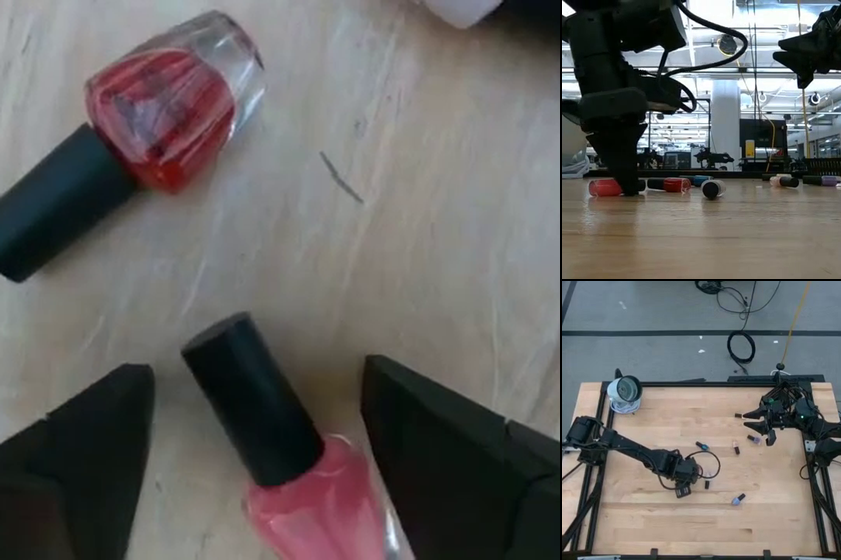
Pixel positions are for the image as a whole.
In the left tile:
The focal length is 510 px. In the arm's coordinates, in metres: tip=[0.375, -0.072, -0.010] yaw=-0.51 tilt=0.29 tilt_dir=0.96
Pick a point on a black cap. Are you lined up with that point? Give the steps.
Black cap: pixel (250, 395)
Where the gripper would land: (256, 372)
Gap right in the picture ≈ -0.002 m
Gap up in the picture ≈ -0.001 m
Picture right, in the arm's axes = (cos(yaw), sin(yaw)) = (cos(-0.51), sin(-0.51)) = (0.873, -0.488)
Picture up, in the arm's axes = (-sin(yaw), cos(yaw)) = (0.488, 0.873)
Move = gap right × picture right + gap up × picture up = -0.002 × (0.873, -0.488) + (-0.001) × (0.488, 0.873) = (-0.002, 0.000) m
Goal = tip + move = (0.375, -0.072) + (-0.002, 0.000) = (0.373, -0.072) m
Distance to move = √((-0.002)² + 0.000²) = 0.002 m
Lined up (within 0.02 m)? 0.002 < 0.02, so yes
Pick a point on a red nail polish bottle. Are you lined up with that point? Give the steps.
Red nail polish bottle: pixel (151, 125)
Where the gripper would land: (256, 372)
Gap right in the picture ≈ -0.021 m
Gap up in the picture ≈ 0.049 m
Picture right, in the arm's axes = (cos(yaw), sin(yaw)) = (cos(-0.51), sin(-0.51)) = (0.873, -0.488)
Picture up, in the arm's axes = (-sin(yaw), cos(yaw)) = (0.488, 0.873)
Move = gap right × picture right + gap up × picture up = -0.021 × (0.873, -0.488) + 0.049 × (0.488, 0.873) = (0.006, 0.053) m
Goal = tip + move = (0.375, -0.072) + (0.006, 0.053) = (0.381, -0.019) m
Distance to move = √(0.006² + 0.053²) = 0.053 m
Lined up (within 0.02 m)? 0.053 ≥ 0.02, so no
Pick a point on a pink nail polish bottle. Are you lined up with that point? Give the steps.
Pink nail polish bottle: pixel (314, 506)
Where the gripper would land: (256, 372)
Gap right in the picture ≈ 0.010 m
Gap up in the picture ≈ -0.023 m
Picture right, in the arm's axes = (cos(yaw), sin(yaw)) = (cos(-0.51), sin(-0.51)) = (0.873, -0.488)
Picture up, in the arm's axes = (-sin(yaw), cos(yaw)) = (0.488, 0.873)
Move = gap right × picture right + gap up × picture up = 0.010 × (0.873, -0.488) + (-0.023) × (0.488, 0.873) = (-0.002, -0.025) m
Goal = tip + move = (0.375, -0.072) + (-0.002, -0.025) = (0.373, -0.097) m
Distance to move = √((-0.002)² + (-0.025)²) = 0.025 m
Lined up (within 0.02 m)? 0.025 ≥ 0.02, so no
